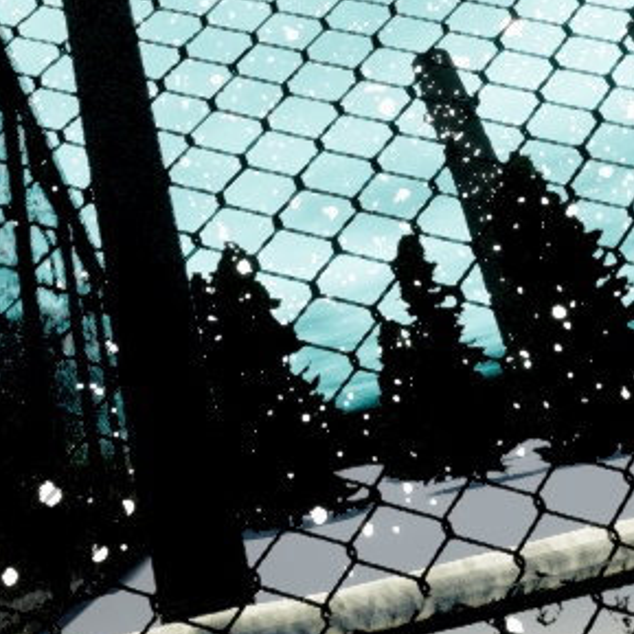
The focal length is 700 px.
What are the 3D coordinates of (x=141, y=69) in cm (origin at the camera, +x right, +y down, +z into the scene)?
(-44, -63, 165)

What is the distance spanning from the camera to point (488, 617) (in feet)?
4.19

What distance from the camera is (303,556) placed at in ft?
64.2

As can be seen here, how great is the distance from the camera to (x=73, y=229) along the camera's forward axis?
3331cm

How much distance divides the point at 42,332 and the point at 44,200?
400 inches

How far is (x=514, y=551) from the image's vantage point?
126 cm

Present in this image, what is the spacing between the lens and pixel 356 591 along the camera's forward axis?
4.08 feet

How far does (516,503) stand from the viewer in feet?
71.0

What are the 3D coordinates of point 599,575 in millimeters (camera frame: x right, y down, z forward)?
(410, 370, 1273)

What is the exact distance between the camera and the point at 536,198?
117 feet

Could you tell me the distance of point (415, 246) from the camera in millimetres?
35940

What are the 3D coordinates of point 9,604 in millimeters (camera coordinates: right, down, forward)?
(-6437, 5781, 15029)

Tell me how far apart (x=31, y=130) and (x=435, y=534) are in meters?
18.0

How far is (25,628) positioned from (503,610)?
16849mm

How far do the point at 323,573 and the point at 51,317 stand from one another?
15.1 m

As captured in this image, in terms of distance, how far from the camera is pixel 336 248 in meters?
1.33
